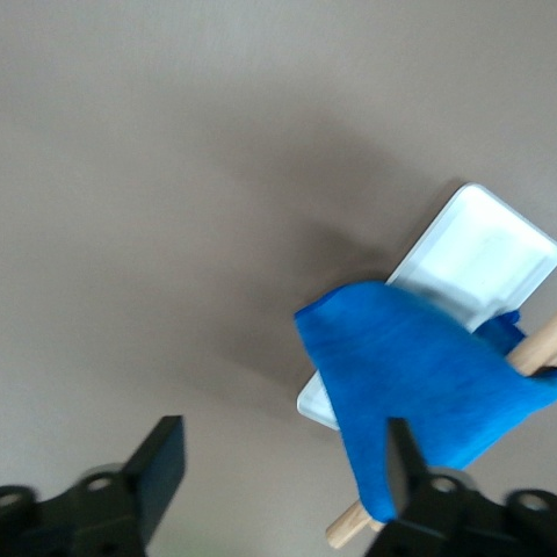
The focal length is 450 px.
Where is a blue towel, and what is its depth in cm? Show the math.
Pixel: (392, 356)
Edge pixels: (355, 284), (477, 456)
Size in the image = √((477 − 355)² + (456 − 284)²) = 211 px
Actual size ≈ 15.0 cm
Depth = focal length × actual size ÷ size in the image = 450 × 15.0 ÷ 211 = 32.0 cm
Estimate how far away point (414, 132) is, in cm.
32.3
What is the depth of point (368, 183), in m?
0.335
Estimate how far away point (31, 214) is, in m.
0.327
